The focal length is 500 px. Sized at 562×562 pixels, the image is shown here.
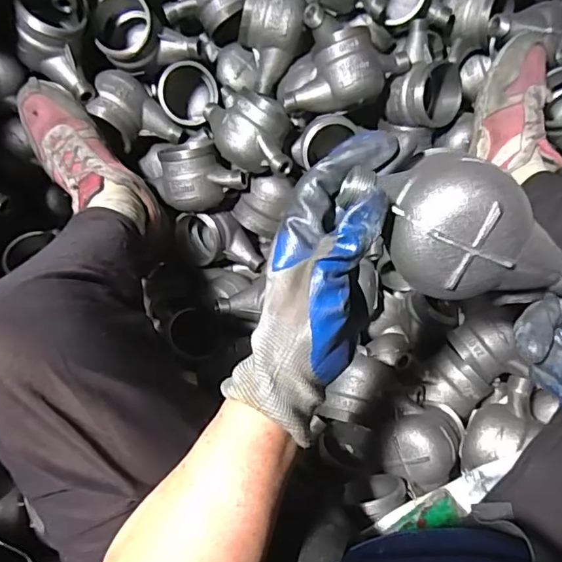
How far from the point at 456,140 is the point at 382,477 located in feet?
1.511

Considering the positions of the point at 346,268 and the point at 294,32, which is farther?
the point at 294,32

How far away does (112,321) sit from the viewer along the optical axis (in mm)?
329

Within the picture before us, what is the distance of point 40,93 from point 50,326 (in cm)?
41.3

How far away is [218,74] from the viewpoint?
0.726 meters

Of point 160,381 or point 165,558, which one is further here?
point 160,381

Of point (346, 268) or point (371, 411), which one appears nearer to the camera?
point (346, 268)

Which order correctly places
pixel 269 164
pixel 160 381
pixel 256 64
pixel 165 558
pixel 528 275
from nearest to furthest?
pixel 165 558, pixel 528 275, pixel 160 381, pixel 269 164, pixel 256 64

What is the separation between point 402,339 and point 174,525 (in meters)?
0.458

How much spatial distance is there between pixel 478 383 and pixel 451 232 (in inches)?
13.87

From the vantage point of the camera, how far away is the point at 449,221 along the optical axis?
0.275 metres

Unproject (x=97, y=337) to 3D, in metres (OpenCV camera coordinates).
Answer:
(-0.115, 0.037, 0.312)

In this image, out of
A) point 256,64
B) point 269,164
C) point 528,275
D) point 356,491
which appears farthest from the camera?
point 256,64

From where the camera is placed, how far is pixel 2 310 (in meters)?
0.298

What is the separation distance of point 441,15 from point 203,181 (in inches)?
14.85

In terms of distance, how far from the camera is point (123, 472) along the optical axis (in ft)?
0.956

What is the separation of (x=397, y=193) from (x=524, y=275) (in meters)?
0.089

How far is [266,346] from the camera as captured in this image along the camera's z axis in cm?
28.4

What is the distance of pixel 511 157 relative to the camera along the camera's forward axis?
627mm

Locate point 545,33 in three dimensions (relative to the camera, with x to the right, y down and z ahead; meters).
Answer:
(0.324, -0.298, 0.646)

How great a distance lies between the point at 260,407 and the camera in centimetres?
27.6

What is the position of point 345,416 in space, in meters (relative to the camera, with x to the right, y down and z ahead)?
(0.075, 0.160, 0.565)

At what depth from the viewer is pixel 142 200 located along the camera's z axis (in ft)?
2.074
